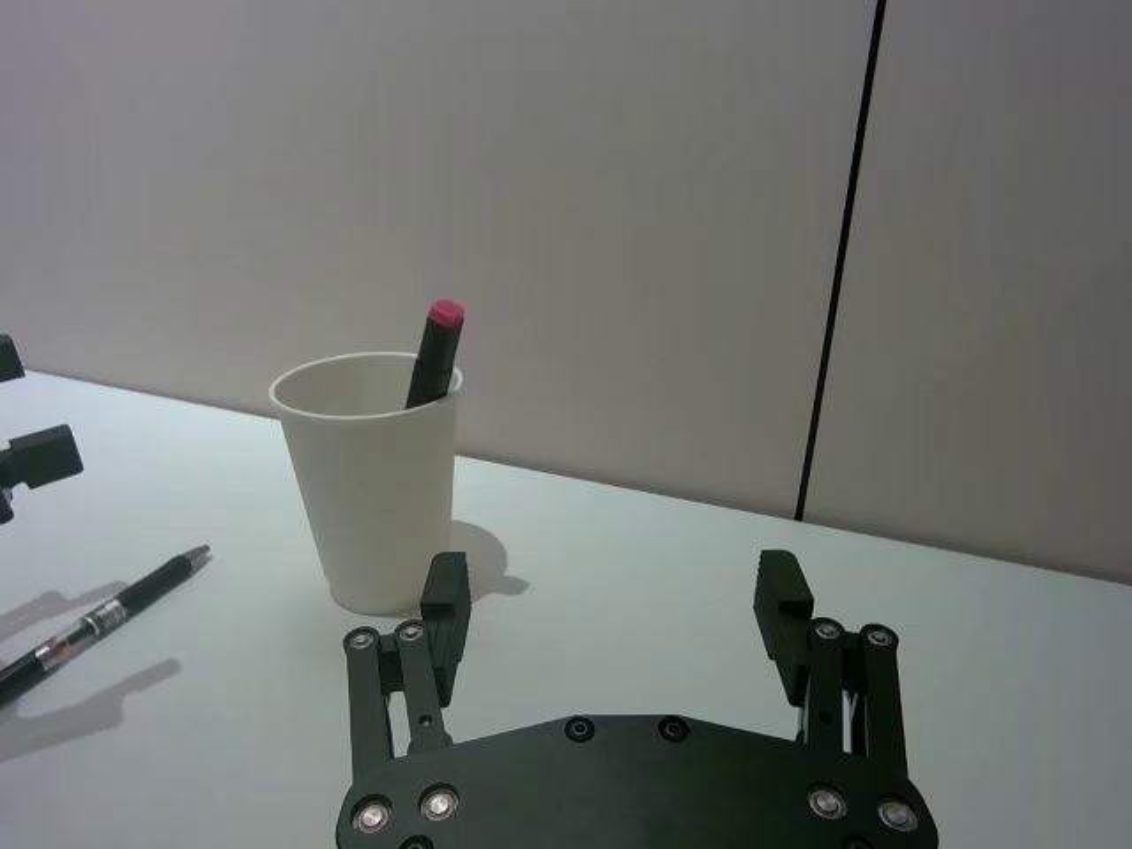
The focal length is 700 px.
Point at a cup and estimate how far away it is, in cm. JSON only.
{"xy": [372, 458], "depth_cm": 29.3}
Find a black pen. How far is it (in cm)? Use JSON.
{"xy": [112, 614], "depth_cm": 32.8}
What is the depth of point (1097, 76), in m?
0.302
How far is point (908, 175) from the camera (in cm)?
34.3
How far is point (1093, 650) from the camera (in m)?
0.332
